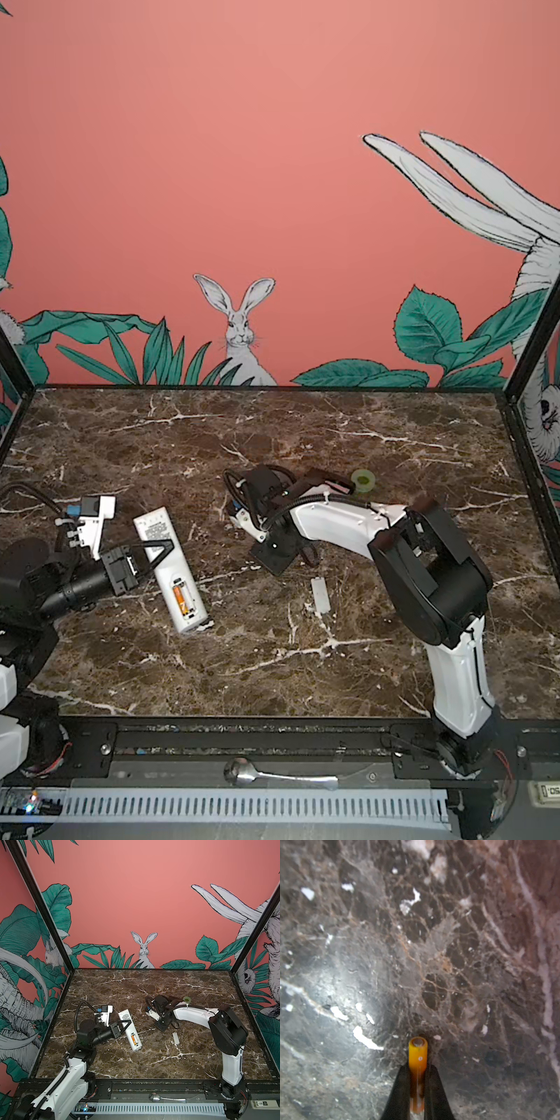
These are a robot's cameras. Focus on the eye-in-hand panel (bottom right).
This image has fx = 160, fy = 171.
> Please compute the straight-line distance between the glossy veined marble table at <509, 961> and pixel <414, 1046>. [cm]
6.9
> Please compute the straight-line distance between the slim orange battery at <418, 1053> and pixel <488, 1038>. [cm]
4.5
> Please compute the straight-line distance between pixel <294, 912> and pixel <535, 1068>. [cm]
16.6
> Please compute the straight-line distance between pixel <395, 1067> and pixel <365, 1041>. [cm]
2.5
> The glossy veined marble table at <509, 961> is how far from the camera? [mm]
89
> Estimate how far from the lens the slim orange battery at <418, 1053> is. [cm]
8.7
